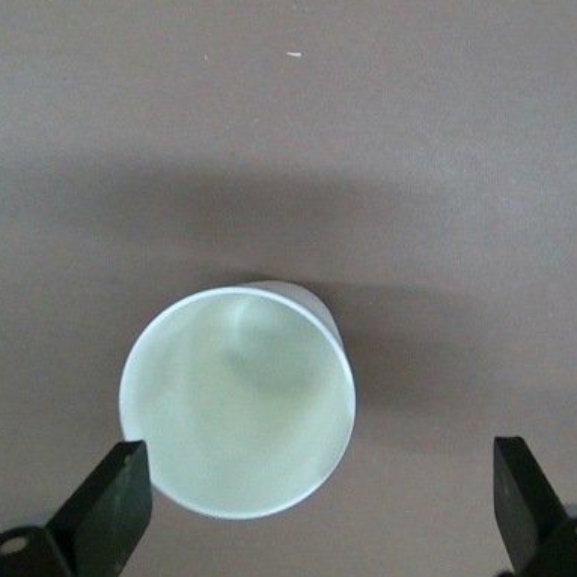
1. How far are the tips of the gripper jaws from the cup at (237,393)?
0.103m.
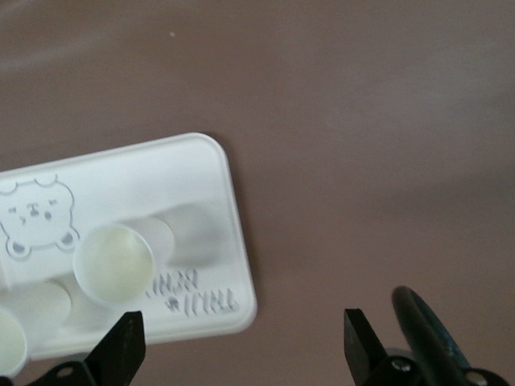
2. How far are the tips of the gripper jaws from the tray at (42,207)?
0.340m.
